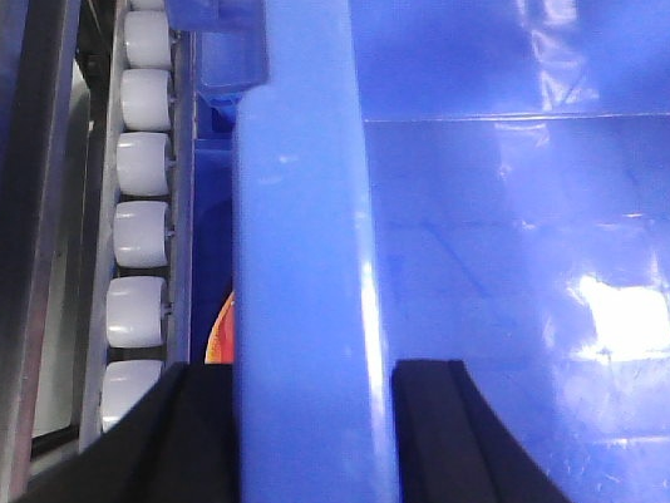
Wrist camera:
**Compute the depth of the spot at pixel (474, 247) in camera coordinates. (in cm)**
29.3 centimetres

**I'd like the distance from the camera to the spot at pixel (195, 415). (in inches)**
3.5 inches

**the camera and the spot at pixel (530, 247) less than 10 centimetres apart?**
nope

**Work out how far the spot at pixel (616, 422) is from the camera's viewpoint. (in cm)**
27.4 centimetres

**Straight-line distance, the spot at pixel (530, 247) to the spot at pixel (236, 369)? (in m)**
0.234 metres

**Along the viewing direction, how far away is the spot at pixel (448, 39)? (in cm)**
26.0 centimetres

